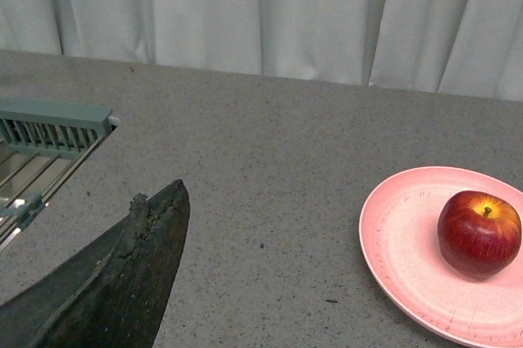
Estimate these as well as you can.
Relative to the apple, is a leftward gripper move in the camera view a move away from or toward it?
away from
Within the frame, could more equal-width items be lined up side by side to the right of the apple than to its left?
no
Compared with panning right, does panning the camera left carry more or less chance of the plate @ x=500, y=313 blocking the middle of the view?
less
